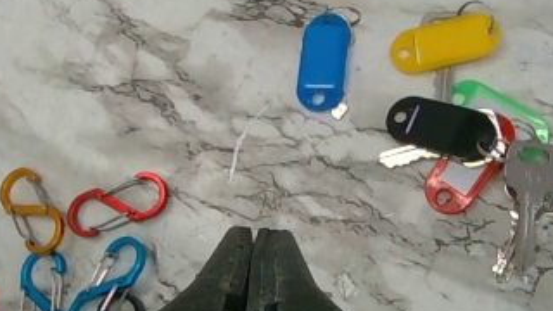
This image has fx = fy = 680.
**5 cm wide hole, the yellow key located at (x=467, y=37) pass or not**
yes

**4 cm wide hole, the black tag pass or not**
yes

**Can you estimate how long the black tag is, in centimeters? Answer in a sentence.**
In the real world, the longest dimension of the black tag is about 4.9 cm.

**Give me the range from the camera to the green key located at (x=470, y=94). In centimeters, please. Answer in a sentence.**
The green key located at (x=470, y=94) appears at a camera distance of 29.8 cm.

